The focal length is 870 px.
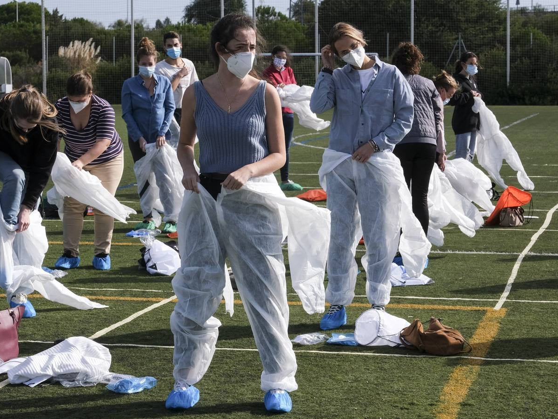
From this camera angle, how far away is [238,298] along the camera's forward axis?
22.2 ft

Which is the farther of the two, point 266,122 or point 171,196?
point 171,196

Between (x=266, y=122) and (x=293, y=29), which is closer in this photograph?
(x=266, y=122)

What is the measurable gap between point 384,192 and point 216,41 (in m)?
1.90

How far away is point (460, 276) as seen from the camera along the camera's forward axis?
743 centimetres

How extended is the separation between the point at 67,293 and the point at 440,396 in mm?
2758

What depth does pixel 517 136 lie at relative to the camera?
76.1ft

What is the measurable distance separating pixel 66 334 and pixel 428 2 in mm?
39392

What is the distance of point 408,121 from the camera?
5636 millimetres

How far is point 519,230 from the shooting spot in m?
9.81

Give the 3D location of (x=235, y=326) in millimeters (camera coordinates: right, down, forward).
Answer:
(-294, 783, 5790)

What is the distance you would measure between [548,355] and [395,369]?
936 mm

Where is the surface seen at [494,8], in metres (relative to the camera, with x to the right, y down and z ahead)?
(10.81, -10.04, 43.45)

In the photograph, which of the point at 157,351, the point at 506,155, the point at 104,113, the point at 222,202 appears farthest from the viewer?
the point at 506,155

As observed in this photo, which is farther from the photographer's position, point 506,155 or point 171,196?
point 506,155

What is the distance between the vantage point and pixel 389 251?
567 cm

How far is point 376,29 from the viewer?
138 ft

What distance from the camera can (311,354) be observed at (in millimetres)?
5112

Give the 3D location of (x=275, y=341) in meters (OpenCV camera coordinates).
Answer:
(-0.02, 0.62, 4.11)

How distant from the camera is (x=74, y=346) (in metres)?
4.75

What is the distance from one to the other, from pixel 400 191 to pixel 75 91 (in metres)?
3.21

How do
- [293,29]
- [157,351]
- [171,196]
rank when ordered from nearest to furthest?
[157,351] → [171,196] → [293,29]

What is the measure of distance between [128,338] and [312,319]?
4.25 feet
